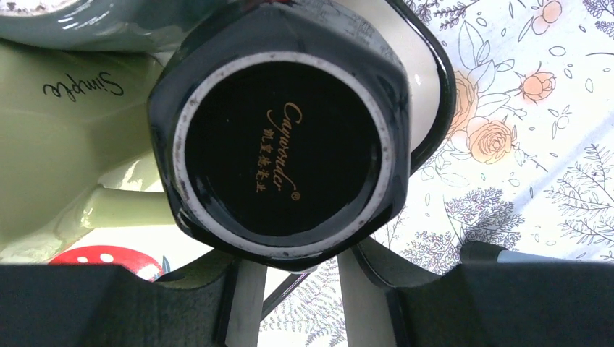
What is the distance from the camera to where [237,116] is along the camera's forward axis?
0.067m

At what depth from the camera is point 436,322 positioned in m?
0.044

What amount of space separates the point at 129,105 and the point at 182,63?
7.4 cm

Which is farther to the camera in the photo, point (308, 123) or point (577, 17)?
point (577, 17)

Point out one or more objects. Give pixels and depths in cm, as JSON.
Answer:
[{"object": "black mug", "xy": [282, 144], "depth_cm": 7.0}, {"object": "pale green mug", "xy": [65, 144], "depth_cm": 9.0}, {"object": "white tray", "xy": [434, 95], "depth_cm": 16.3}]

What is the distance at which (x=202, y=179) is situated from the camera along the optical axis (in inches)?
2.77

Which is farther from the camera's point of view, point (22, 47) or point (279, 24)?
point (22, 47)

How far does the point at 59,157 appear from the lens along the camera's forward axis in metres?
0.088

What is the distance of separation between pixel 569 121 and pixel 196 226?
221 mm

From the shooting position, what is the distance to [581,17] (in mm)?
167

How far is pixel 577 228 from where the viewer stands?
0.698 feet

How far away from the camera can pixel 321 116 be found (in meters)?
0.066

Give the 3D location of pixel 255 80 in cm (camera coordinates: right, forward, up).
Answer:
(-1.1, 6.4, 2.0)

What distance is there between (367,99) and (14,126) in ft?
0.289

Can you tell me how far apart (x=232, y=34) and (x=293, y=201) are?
0.038m

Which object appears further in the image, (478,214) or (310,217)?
(478,214)

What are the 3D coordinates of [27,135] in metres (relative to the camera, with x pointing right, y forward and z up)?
(-0.073, 0.080, 0.011)

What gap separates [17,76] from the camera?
0.085 m
